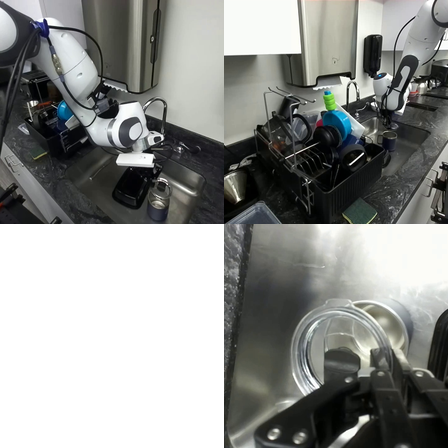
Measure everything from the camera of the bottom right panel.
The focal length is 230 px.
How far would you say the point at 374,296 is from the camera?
1.066ft

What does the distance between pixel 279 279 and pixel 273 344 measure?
97 mm

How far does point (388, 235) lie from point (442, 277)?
0.296ft

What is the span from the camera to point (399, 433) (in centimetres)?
7.4

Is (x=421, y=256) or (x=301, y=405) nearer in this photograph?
(x=301, y=405)

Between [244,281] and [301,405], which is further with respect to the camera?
[244,281]

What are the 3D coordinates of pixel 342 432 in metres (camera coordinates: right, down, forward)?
(0.003, 0.049, 0.116)

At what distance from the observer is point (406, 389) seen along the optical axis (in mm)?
130

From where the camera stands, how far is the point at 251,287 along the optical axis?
0.837 ft

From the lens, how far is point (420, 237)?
0.288 meters

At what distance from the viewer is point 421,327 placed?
309 millimetres

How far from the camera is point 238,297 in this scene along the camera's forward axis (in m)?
0.242

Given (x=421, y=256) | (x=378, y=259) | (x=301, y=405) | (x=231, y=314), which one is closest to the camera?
(x=301, y=405)

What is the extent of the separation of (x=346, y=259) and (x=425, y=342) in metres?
0.163

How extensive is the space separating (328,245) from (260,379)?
220 millimetres

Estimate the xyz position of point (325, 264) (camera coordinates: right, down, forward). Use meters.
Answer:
(-0.015, -0.107, 0.340)

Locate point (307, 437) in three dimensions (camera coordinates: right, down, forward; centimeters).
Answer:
(-1.1, 3.8, 8.6)

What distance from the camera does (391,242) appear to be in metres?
0.302

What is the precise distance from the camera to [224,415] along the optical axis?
29.0 centimetres

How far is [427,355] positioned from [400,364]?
0.189 m

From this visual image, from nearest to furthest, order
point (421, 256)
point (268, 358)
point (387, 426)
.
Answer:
point (387, 426), point (421, 256), point (268, 358)

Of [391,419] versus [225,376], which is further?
[225,376]

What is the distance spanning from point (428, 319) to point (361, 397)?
8.69 inches
